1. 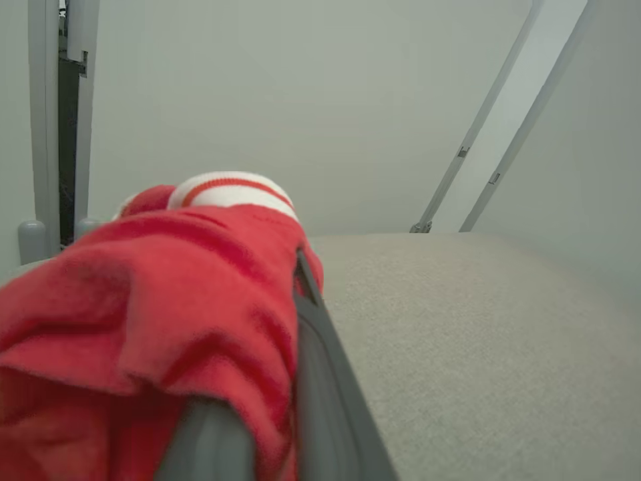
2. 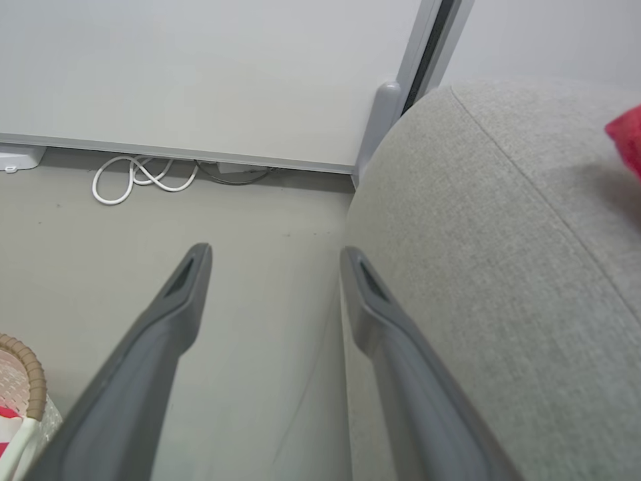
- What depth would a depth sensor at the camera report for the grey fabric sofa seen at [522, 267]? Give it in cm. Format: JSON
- {"value_cm": 14.7}
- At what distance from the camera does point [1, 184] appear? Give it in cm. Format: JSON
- {"value_cm": 53.8}
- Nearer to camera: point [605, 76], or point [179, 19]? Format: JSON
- {"value": "point [179, 19]"}
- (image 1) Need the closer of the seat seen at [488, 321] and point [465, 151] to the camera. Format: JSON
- {"value": "seat seen at [488, 321]"}
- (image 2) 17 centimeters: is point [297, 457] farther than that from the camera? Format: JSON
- {"value": true}
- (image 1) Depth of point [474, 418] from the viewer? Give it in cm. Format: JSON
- {"value_cm": 24.8}
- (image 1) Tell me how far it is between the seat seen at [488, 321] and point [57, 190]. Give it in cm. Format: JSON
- {"value_cm": 61.3}
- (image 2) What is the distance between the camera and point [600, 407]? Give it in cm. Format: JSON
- {"value_cm": 10.6}
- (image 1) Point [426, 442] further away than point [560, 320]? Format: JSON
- {"value": false}
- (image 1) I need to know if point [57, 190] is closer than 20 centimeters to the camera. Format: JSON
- {"value": false}
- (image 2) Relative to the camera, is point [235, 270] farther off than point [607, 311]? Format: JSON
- {"value": true}
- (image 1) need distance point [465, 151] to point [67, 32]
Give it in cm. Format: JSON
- {"value_cm": 108.9}
